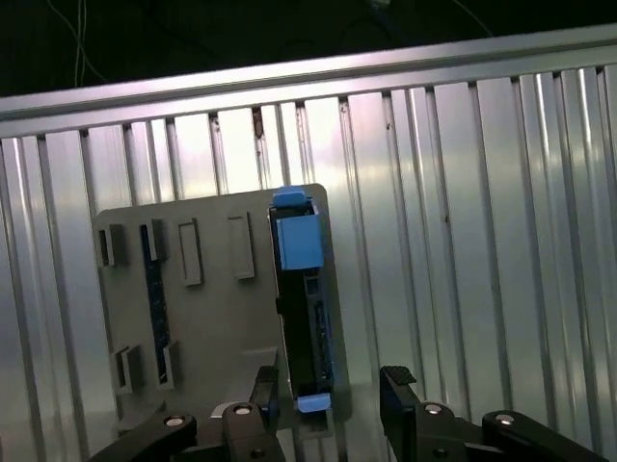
The camera is separated from pixel <214, 378> by 34.5 cm.
Going straight from the grey holder at <211, 322> to the disk at <300, 290> covers 17.7 cm.
The camera sees pixel <310, 89> at a depth of 34.9 cm.
Seen from the camera, pixel <537, 444> lies at a depth of 9.7 cm.
The straight-line distance between pixel <537, 444> and pixel <214, 378> is 29.6 cm.
